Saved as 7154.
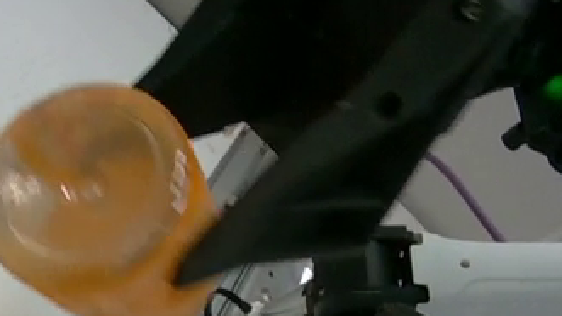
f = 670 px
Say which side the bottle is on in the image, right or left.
Left
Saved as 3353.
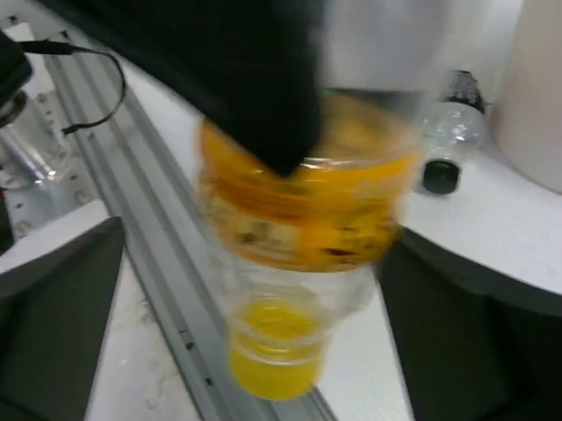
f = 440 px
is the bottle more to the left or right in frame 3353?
Right
